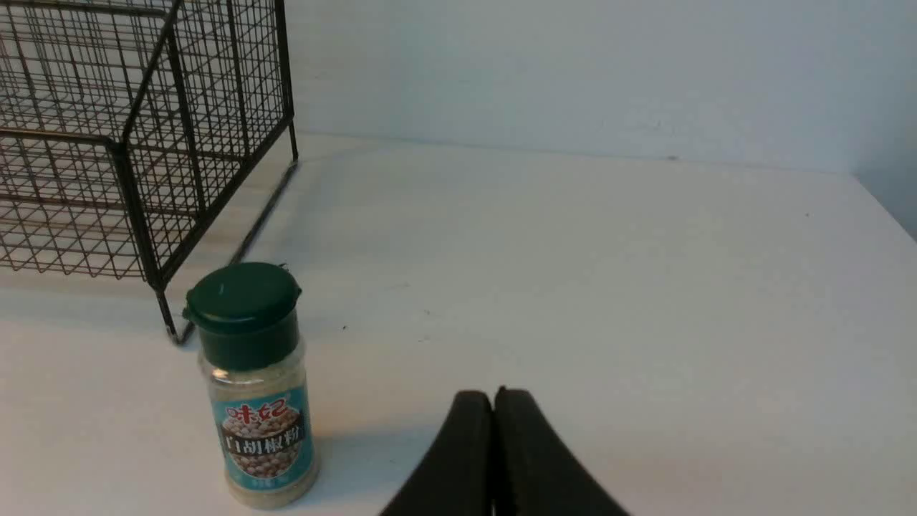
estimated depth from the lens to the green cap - 22.1 centimetres
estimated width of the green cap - 3.7 centimetres
